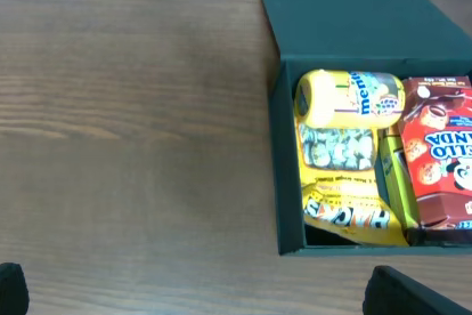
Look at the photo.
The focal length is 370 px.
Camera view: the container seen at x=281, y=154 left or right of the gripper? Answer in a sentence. Relative to my fingers, the container seen at x=281, y=154 is on my right.
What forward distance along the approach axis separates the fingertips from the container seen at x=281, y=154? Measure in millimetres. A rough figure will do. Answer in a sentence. The forward distance from the fingertips along the approach axis to the container seen at x=281, y=154 is 267 millimetres.
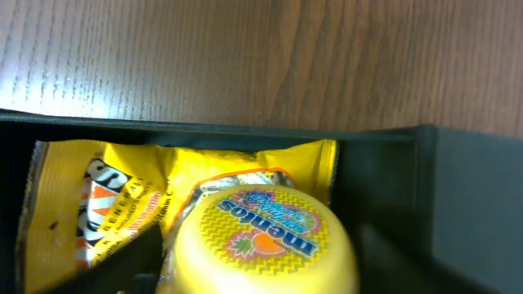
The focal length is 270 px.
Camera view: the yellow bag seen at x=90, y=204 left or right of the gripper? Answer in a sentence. Relative to my fingers, the yellow bag seen at x=90, y=204 is on my left.
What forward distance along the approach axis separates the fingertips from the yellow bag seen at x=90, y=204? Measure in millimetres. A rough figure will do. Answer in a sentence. The forward distance from the fingertips along the approach axis to the yellow bag seen at x=90, y=204 is 37 millimetres.
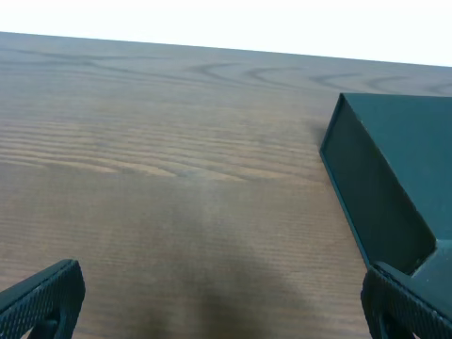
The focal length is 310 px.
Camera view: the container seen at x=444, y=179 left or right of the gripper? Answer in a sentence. Relative to my fingers, the container seen at x=444, y=179 is on my right.
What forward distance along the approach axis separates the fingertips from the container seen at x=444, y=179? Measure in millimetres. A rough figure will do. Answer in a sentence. The forward distance from the fingertips along the approach axis to the container seen at x=444, y=179 is 129 millimetres.
